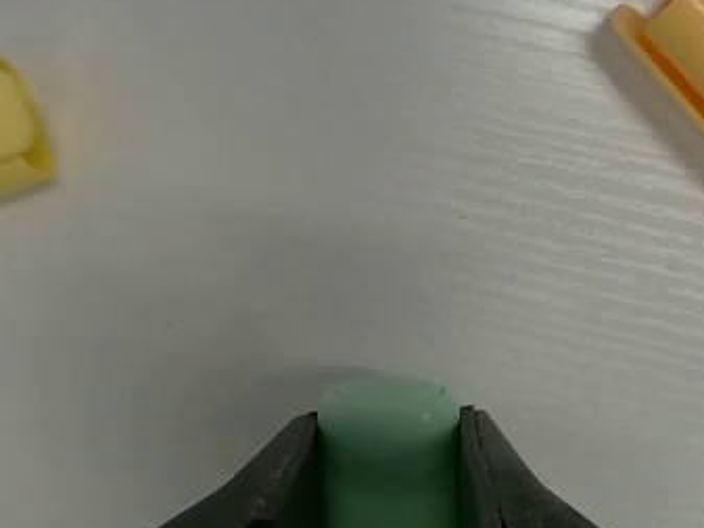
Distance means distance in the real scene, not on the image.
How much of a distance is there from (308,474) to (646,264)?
7.8 centimetres

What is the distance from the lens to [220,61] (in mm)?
160

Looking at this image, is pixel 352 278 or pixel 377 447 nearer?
pixel 377 447

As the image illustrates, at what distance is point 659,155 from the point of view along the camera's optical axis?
0.152 m

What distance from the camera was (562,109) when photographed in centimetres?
15.4

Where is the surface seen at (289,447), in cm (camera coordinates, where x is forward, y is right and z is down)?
(12.3, -0.9, 2.8)

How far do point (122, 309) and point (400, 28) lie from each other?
0.253 feet

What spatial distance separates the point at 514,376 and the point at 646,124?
0.178ft

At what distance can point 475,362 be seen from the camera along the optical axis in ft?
0.529

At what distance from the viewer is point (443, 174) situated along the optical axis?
15.8 cm

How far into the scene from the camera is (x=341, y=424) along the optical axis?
133 mm

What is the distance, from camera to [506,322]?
16.0cm

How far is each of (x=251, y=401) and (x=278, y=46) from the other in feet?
0.227

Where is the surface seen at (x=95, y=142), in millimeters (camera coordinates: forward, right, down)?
(165, -49, -23)

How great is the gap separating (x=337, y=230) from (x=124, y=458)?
0.065 metres

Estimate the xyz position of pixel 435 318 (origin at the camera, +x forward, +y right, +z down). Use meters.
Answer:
(0.161, 0.017, 0.011)

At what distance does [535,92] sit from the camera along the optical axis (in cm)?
15.4

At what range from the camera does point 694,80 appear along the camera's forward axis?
0.452ft

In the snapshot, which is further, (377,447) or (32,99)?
(32,99)

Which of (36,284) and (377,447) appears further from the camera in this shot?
(36,284)

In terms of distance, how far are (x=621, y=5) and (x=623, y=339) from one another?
0.203 feet
